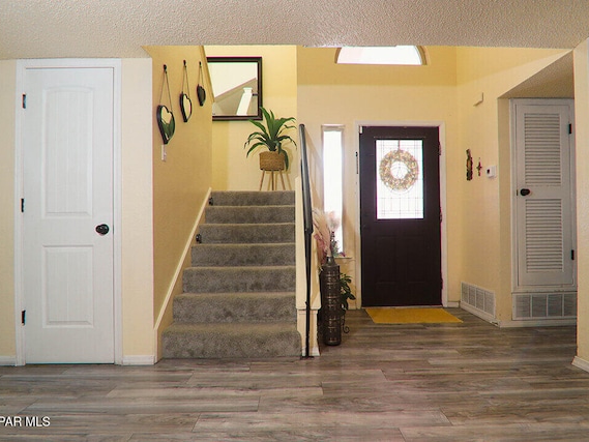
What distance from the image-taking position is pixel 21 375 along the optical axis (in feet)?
8.29

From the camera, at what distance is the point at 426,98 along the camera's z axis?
4.47m

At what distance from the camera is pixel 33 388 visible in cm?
231

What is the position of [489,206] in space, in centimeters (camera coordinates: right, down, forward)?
(192, -14, 376)

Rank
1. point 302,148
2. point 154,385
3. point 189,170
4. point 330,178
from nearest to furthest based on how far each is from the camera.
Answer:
point 154,385
point 302,148
point 189,170
point 330,178

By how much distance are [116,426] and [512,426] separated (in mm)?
1844

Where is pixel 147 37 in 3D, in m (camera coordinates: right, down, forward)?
(-0.89, -1.11, 2.38)

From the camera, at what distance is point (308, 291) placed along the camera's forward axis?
2736mm

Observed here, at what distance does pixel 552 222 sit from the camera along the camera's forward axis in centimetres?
358

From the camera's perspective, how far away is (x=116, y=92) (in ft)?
8.87

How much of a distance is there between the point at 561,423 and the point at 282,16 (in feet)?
8.12

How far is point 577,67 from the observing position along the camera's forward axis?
2525 millimetres

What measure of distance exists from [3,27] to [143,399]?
2.25 m

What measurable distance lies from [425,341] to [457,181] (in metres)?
2.12

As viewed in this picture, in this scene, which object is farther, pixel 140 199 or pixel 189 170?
pixel 189 170

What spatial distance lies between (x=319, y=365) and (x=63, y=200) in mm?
2074

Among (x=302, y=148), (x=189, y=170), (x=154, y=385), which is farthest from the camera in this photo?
(x=189, y=170)

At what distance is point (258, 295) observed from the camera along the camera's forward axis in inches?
121

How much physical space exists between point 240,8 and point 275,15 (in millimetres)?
191

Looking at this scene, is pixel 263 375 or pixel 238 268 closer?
pixel 263 375

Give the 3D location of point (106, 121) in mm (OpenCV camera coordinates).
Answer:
(-1289, -681, 2707)

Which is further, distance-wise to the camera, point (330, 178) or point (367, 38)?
point (330, 178)

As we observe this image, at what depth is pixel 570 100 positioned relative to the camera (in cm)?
357
